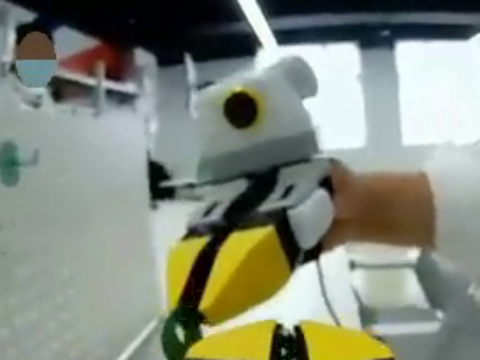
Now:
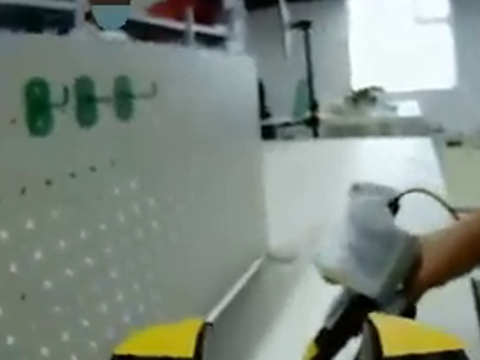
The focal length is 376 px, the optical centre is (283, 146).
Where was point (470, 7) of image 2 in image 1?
[379, 65]
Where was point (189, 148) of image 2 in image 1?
[76, 212]
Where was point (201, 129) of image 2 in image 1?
[89, 193]
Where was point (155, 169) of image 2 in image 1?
[42, 232]
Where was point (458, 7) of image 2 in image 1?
[367, 66]
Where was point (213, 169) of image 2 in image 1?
[102, 233]
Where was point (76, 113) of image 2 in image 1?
out of view
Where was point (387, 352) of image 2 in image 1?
on the gripper
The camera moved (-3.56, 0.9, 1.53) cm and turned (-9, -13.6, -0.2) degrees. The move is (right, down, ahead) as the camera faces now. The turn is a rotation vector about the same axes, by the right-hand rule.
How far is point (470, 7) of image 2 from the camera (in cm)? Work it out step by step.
Same point in image 1: (379, 65)
Lens distortion: too large to triangulate
Depth ≈ 461.4 cm
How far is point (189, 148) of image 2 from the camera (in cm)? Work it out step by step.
Same point in image 1: (76, 212)
Lens distortion: too large to triangulate
Depth ≈ 45.1 cm
